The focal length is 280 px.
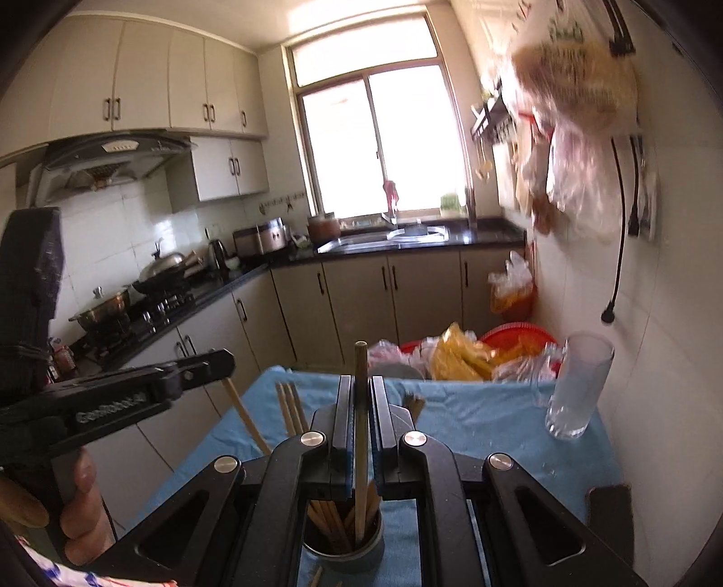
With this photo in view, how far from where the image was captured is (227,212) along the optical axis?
1.91 metres

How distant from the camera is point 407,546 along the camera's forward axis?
235 mm

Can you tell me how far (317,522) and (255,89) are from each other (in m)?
2.45

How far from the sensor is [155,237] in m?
1.32

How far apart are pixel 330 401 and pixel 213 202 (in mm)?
1786

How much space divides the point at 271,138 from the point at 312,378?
78.02 inches

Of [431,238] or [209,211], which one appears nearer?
[431,238]

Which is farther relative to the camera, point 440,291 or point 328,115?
point 328,115

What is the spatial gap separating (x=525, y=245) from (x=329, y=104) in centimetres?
169.5

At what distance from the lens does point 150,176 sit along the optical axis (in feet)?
3.95

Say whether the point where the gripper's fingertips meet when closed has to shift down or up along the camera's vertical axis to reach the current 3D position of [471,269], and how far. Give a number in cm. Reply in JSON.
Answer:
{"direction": "up", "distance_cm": 24.6}

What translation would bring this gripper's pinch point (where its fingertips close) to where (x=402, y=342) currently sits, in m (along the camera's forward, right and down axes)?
(1.446, 0.261, 0.141)

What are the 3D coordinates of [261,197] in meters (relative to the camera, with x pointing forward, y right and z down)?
(2.010, -0.764, -0.918)

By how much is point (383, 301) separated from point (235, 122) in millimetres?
1543

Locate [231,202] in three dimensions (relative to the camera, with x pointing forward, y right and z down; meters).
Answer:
(1.945, -1.006, -0.884)

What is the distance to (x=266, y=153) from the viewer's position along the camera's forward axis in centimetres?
183.6

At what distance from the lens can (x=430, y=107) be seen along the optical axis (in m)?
1.47

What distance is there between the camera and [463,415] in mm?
417

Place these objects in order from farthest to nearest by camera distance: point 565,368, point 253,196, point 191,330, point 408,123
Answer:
point 253,196 > point 408,123 > point 191,330 > point 565,368

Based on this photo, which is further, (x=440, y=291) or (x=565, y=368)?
(x=440, y=291)

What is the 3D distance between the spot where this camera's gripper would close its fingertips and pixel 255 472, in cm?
7.0

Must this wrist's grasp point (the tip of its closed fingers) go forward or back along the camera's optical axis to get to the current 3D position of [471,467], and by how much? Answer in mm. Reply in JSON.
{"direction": "back", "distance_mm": 63}

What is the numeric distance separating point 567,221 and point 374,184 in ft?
4.84

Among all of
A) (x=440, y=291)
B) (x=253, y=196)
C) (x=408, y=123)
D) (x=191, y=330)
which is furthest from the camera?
(x=253, y=196)

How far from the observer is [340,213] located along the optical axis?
6.635ft

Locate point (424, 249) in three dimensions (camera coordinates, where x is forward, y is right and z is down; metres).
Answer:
(1.303, 0.330, -0.307)

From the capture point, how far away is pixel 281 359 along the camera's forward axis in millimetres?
1727
